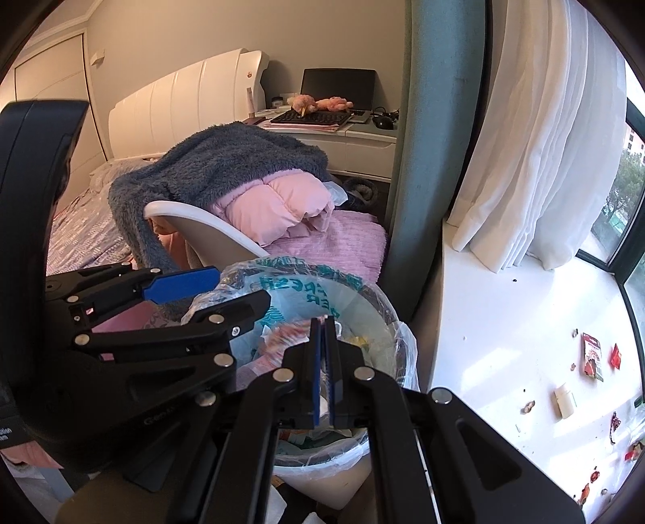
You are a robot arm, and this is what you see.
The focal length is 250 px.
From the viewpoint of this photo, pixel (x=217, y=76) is 0.878 m away.
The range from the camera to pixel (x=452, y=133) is 0.392 m.
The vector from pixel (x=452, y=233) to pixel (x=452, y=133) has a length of 0.236 m.
